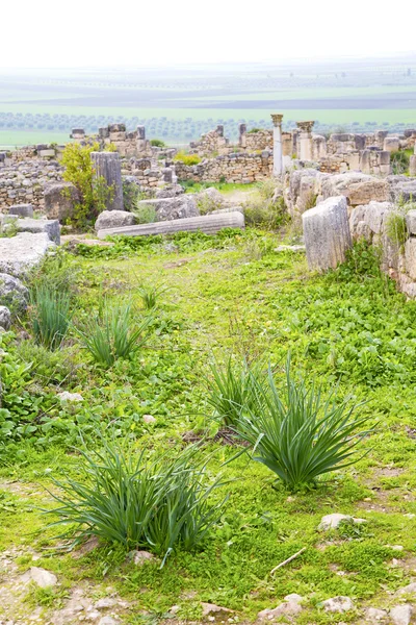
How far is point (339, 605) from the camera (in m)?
3.34
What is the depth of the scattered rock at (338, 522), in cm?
402.7
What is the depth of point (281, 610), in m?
3.34
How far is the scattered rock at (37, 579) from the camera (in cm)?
361.7
